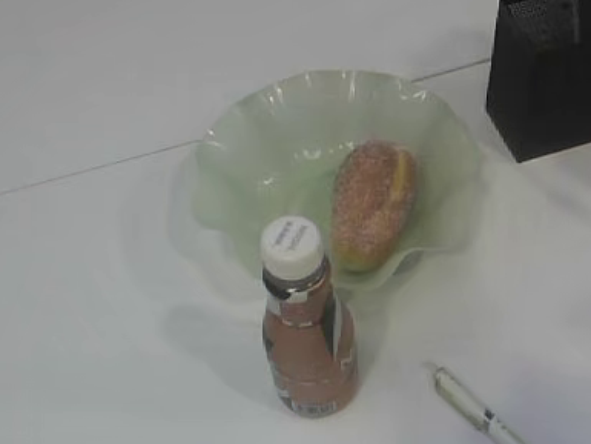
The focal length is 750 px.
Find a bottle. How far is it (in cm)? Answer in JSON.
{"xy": [307, 338], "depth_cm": 43.4}
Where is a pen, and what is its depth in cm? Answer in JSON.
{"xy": [481, 414], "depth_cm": 50.0}
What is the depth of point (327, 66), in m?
0.708
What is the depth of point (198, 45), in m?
0.737
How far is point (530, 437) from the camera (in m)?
0.498
